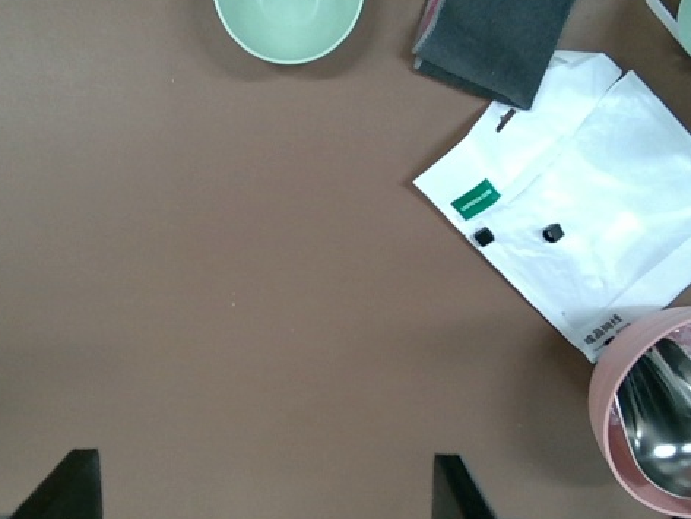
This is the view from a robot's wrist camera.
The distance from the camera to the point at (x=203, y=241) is fifty-two centimetres.
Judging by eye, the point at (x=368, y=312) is fifty-five centimetres from the camera.
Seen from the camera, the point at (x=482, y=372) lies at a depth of fifty-eight centimetres.
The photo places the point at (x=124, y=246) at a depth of fifty-two centimetres.
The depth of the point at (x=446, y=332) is fifty-six centimetres.
